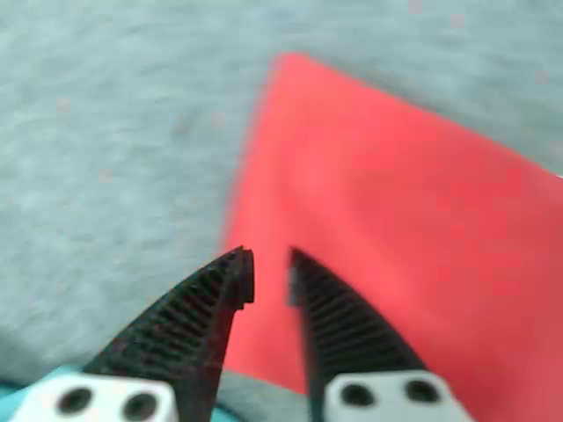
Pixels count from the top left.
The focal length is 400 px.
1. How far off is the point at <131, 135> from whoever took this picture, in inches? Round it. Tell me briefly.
Maybe 8 inches.
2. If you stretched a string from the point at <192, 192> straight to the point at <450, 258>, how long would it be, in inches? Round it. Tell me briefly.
Close to 5 inches.
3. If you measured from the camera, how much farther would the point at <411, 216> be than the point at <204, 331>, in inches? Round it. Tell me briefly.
by 4 inches
